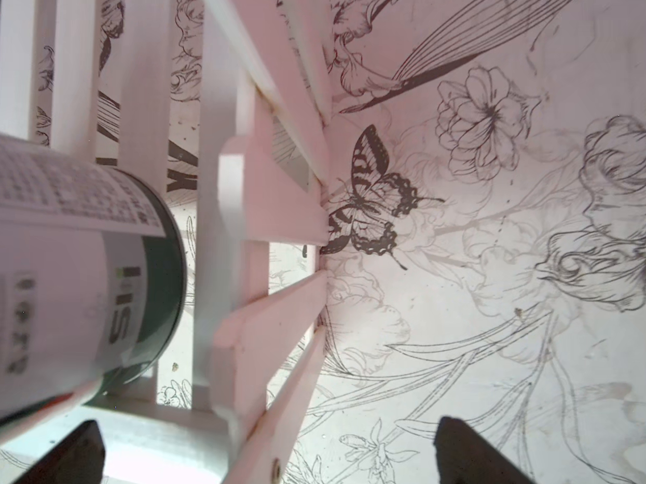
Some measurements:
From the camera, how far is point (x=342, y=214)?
23.9 cm.

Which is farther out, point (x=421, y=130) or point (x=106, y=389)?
Point (x=421, y=130).

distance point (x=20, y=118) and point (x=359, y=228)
18.8 cm.

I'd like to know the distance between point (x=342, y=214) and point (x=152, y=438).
16.8 cm.

